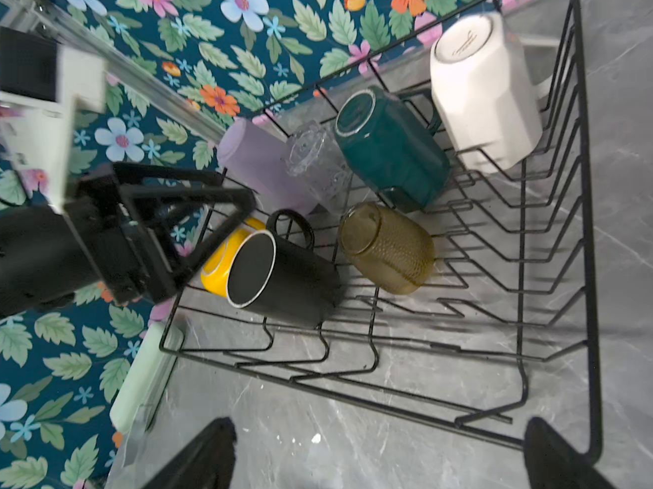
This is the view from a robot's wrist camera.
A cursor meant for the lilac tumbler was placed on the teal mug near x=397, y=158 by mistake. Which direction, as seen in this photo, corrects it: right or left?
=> Left.
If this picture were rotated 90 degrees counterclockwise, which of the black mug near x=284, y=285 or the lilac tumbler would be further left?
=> The lilac tumbler.
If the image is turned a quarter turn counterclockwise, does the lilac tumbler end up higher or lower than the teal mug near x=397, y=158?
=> Lower.
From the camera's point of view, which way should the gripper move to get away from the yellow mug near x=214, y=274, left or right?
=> Right.
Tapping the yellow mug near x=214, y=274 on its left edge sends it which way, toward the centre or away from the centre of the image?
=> Toward the centre.
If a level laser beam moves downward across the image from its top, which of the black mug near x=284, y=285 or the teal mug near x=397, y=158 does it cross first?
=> The teal mug.
